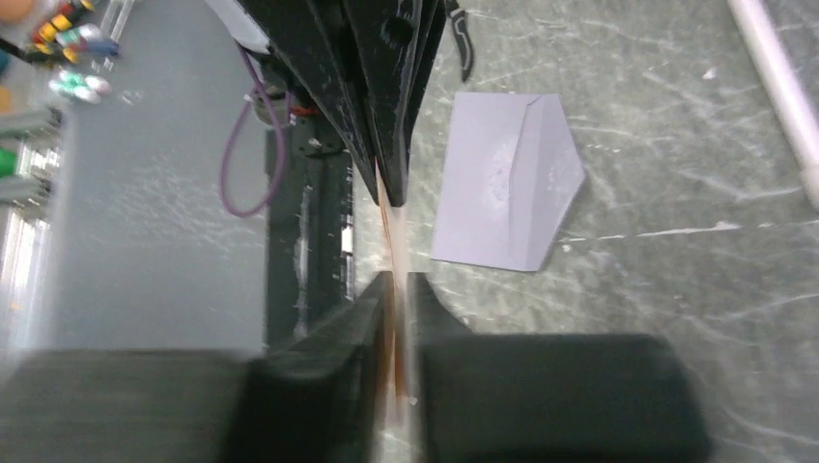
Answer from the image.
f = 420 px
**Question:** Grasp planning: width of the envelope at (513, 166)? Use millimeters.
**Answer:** Around 159 mm

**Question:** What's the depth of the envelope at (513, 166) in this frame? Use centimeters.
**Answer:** Around 50.6 cm

